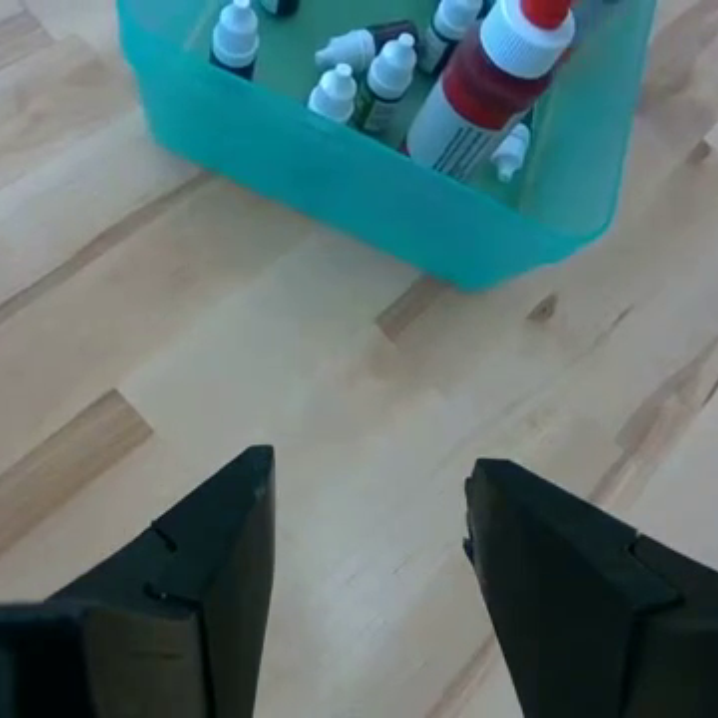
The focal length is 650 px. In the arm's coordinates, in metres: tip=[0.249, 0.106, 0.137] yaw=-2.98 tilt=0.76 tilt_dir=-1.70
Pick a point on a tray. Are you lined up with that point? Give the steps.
Tray: at (356, 180)
Spot straight below the gripper: (251, 552)
Error right in the image ≈ 0.025 m
Error up in the image ≈ 0.126 m
Image right, in the arm's axes = (cos(yaw), sin(yaw)) = (cos(-2.98), sin(-2.98)) = (-0.987, -0.161)
Image up, in the arm's axes = (-sin(yaw), cos(yaw)) = (0.161, -0.987)
Move = error right × image right + error up × image up = 0.025 × (-0.987, -0.161) + 0.126 × (0.161, -0.987) = (-0.004, -0.128) m
Goal = tip + move = (0.249, 0.106) + (-0.004, -0.128) = (0.245, -0.022) m
Length of the move = √((-0.004)² + (-0.128)²) = 0.128 m
Lined up (within 0.02 m)? 0.128 ≥ 0.02, so no
